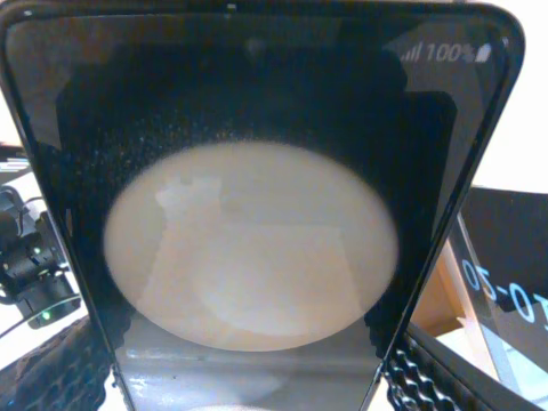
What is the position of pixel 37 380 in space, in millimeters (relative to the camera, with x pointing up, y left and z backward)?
(-30, 41, -61)

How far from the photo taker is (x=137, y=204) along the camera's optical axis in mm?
66

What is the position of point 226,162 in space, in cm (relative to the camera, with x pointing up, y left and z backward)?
(0.7, 0.8, -6.1)

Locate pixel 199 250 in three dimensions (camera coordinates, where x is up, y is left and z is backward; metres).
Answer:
(-0.009, 0.014, -0.070)

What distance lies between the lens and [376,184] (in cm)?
6.5

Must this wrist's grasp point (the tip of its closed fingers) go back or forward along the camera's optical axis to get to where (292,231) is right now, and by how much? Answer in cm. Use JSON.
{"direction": "back", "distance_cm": 2.6}

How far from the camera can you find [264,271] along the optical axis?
73mm

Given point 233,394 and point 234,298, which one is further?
point 233,394

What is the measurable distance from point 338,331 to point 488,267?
989mm

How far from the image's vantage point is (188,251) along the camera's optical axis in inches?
2.78

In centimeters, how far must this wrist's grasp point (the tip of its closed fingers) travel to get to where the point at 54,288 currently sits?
49.3

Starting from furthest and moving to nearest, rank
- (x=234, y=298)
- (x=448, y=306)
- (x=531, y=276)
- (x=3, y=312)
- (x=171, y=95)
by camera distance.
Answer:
(x=448, y=306), (x=531, y=276), (x=3, y=312), (x=234, y=298), (x=171, y=95)

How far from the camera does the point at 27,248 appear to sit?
1.582 ft

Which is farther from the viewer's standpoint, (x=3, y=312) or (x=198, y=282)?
(x=3, y=312)

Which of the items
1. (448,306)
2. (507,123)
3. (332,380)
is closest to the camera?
(332,380)

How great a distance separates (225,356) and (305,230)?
0.141 feet

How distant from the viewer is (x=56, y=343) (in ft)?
0.237

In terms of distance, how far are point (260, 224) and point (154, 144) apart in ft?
0.076

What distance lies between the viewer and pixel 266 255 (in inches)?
2.81

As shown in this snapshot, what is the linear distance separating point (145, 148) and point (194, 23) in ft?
0.069

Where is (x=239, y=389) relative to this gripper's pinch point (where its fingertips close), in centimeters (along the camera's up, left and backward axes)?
(-1.6, 0.3, -0.5)

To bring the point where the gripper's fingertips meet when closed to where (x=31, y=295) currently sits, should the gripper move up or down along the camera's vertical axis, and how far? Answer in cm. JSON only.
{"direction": "down", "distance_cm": 8.7}

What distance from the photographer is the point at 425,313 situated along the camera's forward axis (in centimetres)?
106.1

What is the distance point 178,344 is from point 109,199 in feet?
0.134

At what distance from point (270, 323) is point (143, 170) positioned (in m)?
0.043

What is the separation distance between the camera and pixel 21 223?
20.86 inches

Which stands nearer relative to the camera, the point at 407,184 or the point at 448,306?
the point at 407,184
